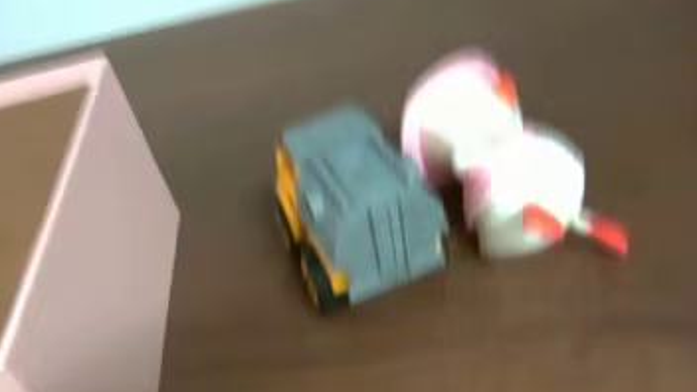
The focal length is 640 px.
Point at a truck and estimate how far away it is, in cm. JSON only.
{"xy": [361, 212], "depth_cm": 24.8}
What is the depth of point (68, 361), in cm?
21.8
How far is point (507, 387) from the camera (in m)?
0.26
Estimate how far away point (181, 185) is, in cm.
40.4
